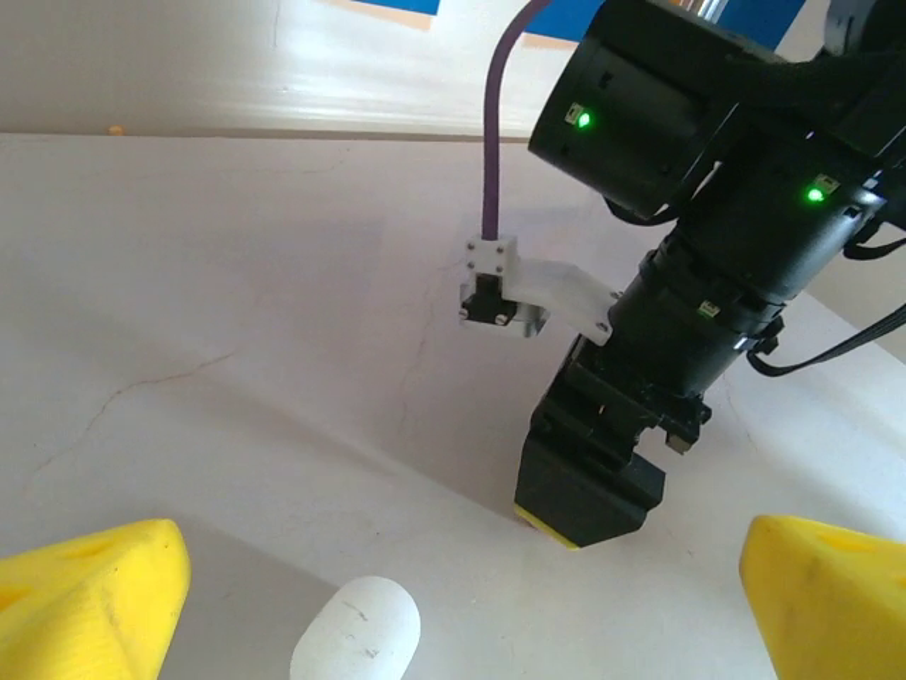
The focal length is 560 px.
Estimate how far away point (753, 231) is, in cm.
20.1
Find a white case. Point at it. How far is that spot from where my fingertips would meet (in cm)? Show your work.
Where the fingertips would meet: at (463, 546), depth ≈ 9.4 cm
White case: at (357, 633), depth ≈ 21.5 cm
Ahead = object depth − fingertip depth = 21.5 − 9.4 = 12.1 cm
Right of the fingertips ≈ -3.9 cm
Down from the fingertips ≈ 8.0 cm
Total distance = √(ahead² + right² + down²) = √(12.1² + (-3.9)² + 8.0²) = 15.0 cm
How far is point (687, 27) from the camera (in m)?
0.184
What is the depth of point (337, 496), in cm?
28.7
